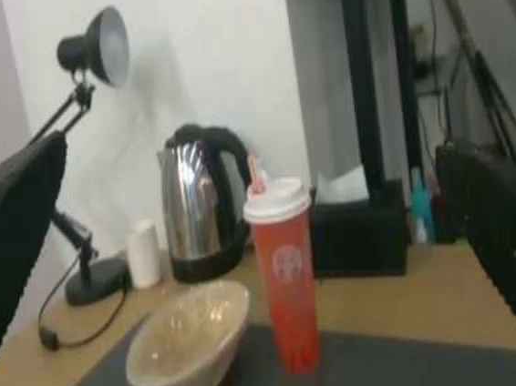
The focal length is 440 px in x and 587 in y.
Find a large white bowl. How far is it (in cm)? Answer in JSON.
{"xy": [180, 354], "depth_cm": 64.3}
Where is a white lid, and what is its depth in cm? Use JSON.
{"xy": [283, 201], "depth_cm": 55.8}
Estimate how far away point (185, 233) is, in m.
0.906
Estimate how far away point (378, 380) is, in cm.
54.7
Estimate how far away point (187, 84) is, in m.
1.006
